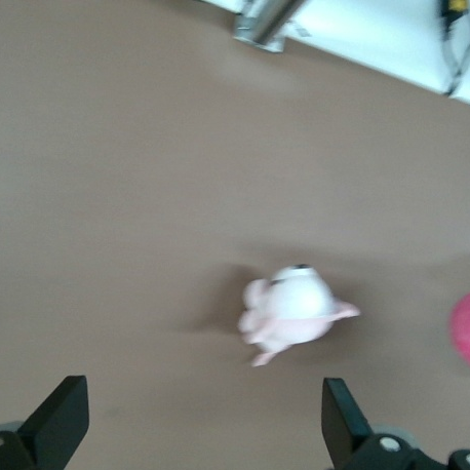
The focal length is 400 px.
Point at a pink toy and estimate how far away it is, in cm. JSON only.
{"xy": [294, 308], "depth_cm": 54.0}
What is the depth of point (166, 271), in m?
0.650
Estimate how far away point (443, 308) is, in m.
0.820
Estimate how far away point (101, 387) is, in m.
0.628
